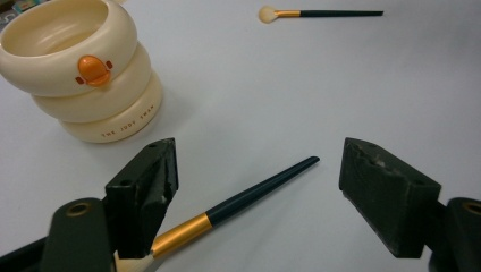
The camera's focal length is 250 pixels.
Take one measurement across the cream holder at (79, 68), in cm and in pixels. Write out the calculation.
True size: about 10.3 cm
Edges: (44, 112), (129, 15)
Apparent size = sqrt((129 - 44)^2 + (112 - 15)^2) = 129 px
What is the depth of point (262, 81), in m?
0.28
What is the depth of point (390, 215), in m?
0.07
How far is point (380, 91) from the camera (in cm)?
25.5
